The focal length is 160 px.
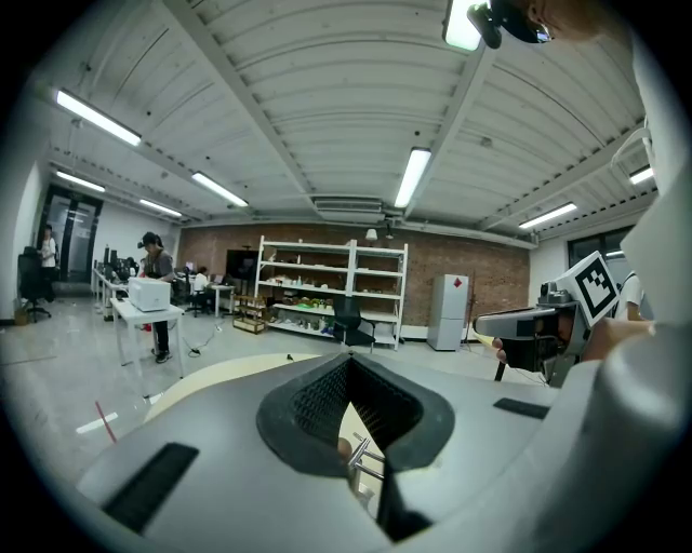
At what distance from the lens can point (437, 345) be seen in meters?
2.828

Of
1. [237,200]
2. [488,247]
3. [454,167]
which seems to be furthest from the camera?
[488,247]

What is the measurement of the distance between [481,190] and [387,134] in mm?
1859

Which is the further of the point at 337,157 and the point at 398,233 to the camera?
the point at 398,233

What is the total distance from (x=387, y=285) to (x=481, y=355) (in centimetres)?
243.1

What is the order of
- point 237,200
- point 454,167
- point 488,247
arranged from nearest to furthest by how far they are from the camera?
point 454,167 < point 237,200 < point 488,247

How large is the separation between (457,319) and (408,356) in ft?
4.130

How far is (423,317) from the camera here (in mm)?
3422

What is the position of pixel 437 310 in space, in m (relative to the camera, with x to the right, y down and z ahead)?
(1.807, 0.729, 3.048)

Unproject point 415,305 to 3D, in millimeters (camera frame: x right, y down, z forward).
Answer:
(1499, 678, 3457)

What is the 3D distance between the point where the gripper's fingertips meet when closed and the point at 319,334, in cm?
313.9

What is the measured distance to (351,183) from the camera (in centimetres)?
260.4

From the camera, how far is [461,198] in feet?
8.077

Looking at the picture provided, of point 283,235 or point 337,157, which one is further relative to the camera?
point 283,235

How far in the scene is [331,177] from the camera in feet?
8.117

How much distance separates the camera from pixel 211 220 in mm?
3981

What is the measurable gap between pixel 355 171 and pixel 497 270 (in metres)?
4.063

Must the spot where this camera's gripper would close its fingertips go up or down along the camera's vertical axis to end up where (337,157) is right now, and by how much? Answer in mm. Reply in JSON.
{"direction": "up", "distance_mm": 1677}

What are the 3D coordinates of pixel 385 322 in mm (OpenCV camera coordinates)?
(785, 1009, 3333)

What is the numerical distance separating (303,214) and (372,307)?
109.86 inches

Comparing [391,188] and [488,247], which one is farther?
[488,247]

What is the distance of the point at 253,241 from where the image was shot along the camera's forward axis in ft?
12.961

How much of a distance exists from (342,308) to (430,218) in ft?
9.689

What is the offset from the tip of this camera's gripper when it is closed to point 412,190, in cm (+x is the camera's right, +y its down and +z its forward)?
(84.6, -117.6, 185.0)

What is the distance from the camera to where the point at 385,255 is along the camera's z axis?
3.285 meters

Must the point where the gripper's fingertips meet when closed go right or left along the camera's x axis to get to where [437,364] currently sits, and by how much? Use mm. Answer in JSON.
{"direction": "right", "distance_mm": 1449}

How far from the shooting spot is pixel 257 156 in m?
1.891
